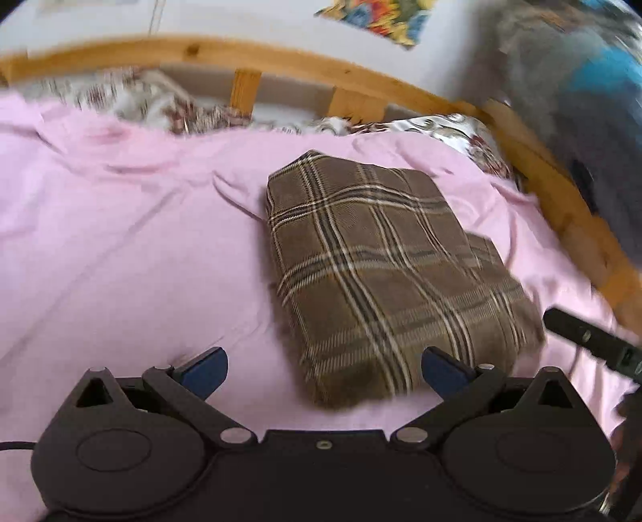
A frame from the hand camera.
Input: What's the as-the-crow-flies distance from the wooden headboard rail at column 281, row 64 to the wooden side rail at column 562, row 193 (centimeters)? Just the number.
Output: 57.3
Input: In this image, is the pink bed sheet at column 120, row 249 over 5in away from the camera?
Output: yes
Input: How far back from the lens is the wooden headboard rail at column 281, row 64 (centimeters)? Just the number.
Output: 43.7
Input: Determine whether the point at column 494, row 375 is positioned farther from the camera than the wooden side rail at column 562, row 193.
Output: no
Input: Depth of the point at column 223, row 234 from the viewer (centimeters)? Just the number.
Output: 27.3
